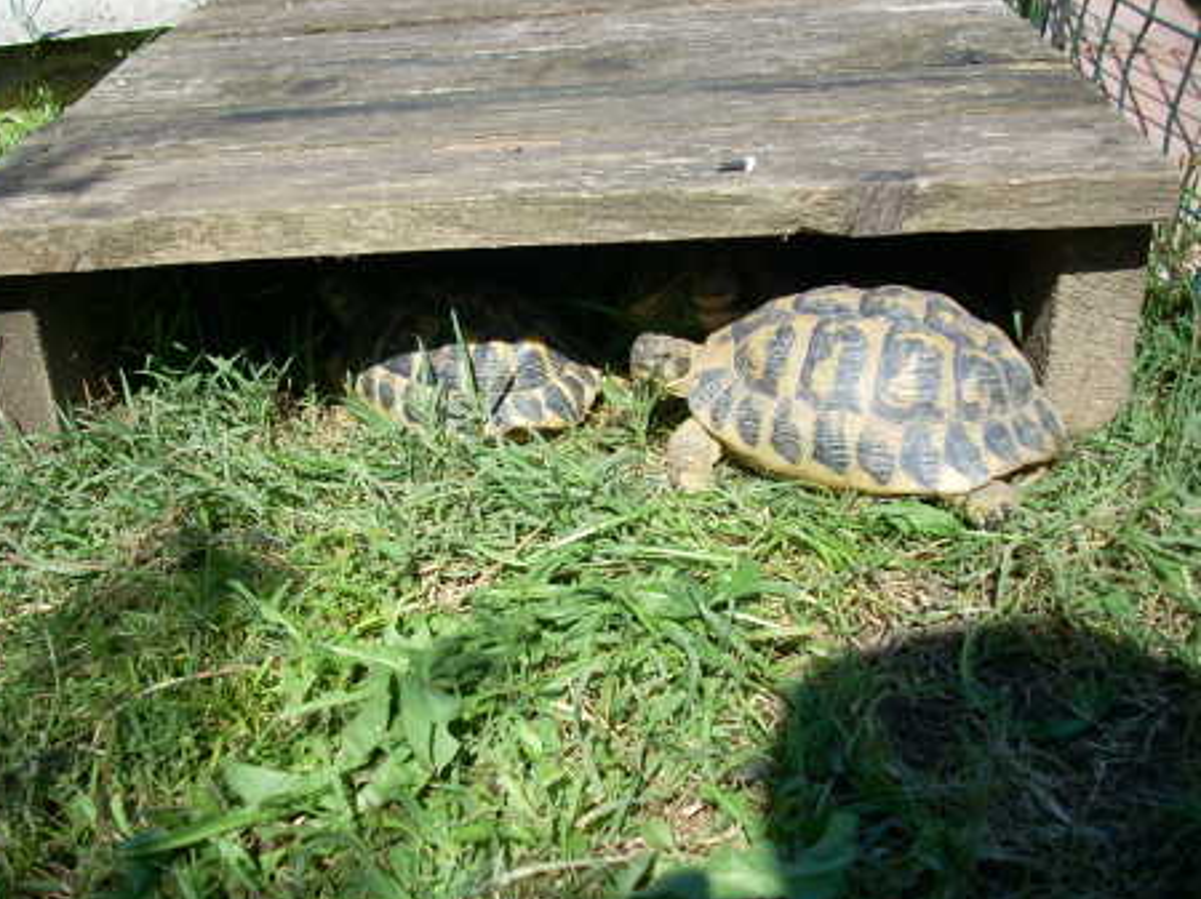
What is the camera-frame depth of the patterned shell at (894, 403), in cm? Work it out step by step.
Opposite edges: (681, 398), (1058, 415)
Real size across the view ≈ 19.1 cm
Size in the image = √((1058 − 681)² + (415 − 398)²) = 377 px
Focal length ≈ 1460 px
Depth = focal length × real size ÷ size in the image = 1460 × 19.1 ÷ 377 = 74.0 cm
